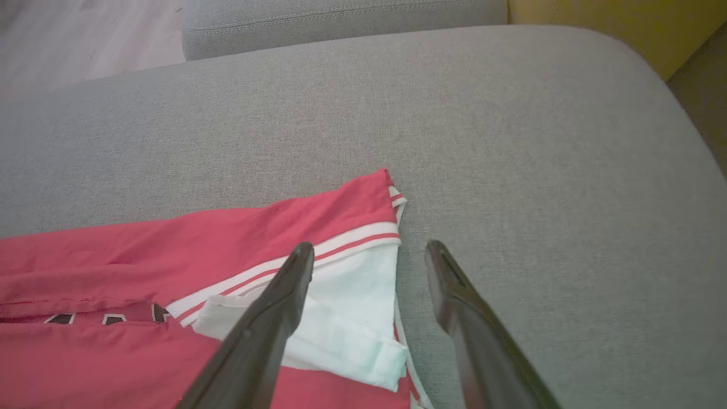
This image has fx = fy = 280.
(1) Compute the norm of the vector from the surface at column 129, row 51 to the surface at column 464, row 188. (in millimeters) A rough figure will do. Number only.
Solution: 1392
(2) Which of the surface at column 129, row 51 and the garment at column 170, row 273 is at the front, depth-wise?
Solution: garment at column 170, row 273
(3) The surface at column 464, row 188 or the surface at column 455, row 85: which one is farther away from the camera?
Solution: surface at column 455, row 85
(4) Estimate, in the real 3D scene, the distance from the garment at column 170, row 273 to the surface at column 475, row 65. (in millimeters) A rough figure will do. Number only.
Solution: 342
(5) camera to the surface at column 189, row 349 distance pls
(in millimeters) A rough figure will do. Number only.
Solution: 191
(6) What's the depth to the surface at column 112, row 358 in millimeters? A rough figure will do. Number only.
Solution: 193
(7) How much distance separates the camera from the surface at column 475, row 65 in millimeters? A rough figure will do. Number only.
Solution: 290
